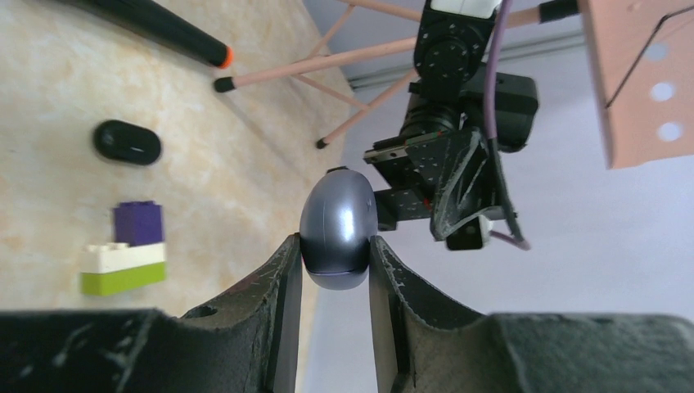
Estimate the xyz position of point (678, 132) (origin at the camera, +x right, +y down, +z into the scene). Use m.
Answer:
(0.341, -0.069, 0.361)

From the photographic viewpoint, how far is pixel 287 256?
124 millimetres

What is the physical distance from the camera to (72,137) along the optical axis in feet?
1.036

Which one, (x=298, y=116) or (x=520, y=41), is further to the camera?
(x=520, y=41)

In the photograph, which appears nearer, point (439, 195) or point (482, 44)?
point (439, 195)

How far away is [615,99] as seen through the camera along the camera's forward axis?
37.1 centimetres

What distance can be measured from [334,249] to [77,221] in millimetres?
301

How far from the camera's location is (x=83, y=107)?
0.325 m

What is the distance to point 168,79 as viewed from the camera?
1.341 feet

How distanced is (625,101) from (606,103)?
2.7 cm

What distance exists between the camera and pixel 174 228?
1.342 ft

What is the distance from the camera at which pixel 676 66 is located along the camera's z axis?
1.196 ft

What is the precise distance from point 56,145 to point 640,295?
760mm

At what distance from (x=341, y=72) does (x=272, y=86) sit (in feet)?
1.019

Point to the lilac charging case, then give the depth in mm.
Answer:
(338,213), 138 mm

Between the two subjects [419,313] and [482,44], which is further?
[482,44]

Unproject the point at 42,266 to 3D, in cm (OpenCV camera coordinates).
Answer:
(-25.4, 5.6, 29.1)

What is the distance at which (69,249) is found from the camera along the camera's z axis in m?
0.309
